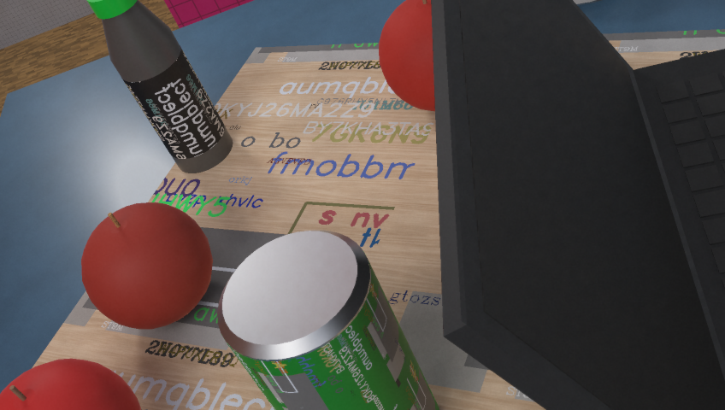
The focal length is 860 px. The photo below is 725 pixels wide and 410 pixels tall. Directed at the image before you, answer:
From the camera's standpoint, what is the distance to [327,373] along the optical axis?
1.088 ft

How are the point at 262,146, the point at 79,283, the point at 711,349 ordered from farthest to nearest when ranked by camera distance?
1. the point at 262,146
2. the point at 79,283
3. the point at 711,349

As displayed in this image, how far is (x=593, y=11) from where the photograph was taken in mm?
615

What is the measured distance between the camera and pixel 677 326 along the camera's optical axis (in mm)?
353

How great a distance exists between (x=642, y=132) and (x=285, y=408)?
0.254 m

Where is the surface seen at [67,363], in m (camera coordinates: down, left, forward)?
(0.081, 0.150, 0.435)

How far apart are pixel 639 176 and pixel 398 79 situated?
184 millimetres

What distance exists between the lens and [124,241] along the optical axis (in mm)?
484

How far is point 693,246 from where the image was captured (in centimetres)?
42.9

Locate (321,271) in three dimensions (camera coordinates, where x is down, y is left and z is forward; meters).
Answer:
(0.027, 0.017, 0.343)

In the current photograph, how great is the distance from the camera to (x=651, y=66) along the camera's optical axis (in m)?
0.534

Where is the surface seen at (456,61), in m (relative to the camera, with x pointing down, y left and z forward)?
(-0.052, -0.034, 0.313)

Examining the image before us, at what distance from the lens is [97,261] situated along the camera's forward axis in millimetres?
486

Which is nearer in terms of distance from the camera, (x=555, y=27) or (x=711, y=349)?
(x=711, y=349)

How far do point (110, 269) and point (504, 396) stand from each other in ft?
0.747

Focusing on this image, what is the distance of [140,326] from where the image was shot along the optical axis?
0.500 m

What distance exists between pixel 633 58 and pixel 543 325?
0.355 m

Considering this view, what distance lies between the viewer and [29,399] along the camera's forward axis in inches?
16.32

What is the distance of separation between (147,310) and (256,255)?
15.3 centimetres

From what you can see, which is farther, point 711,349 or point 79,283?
point 79,283

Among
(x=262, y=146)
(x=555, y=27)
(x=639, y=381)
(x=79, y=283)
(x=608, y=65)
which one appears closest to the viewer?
(x=639, y=381)

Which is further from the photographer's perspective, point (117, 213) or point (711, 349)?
point (117, 213)

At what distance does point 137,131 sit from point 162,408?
0.287m
